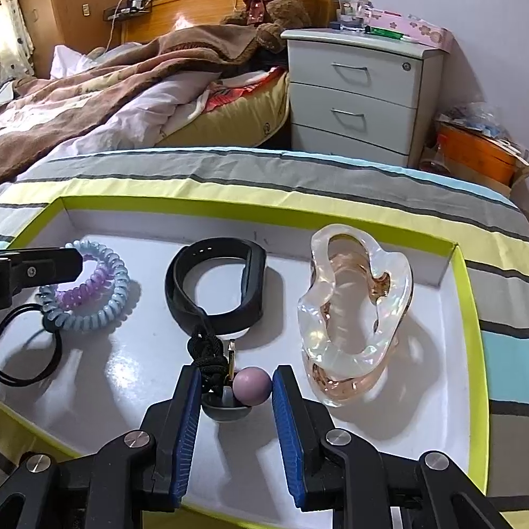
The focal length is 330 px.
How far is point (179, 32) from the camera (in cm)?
85.9
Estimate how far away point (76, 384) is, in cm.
15.2
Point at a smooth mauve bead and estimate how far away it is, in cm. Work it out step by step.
Location: (252, 384)
Opposite edges: (252, 366), (252, 405)
Apparent size = 405 - 366 = 39 px
Real size ≈ 1.5 cm
Depth = focal length × real size / apparent size = 330 × 1.5 / 39 = 12.7 cm
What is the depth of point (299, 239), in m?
0.187
